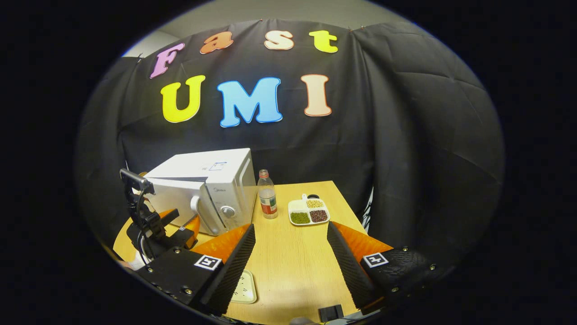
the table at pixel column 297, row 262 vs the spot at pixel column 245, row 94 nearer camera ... The table at pixel column 297, row 262.
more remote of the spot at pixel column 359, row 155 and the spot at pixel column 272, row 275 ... The spot at pixel column 359, row 155.
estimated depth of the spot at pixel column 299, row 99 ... 71 cm.
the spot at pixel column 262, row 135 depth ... 76 cm.
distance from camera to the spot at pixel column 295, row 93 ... 70 cm.
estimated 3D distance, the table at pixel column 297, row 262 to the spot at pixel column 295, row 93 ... 84 cm.
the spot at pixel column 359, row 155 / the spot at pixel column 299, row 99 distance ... 52 cm.
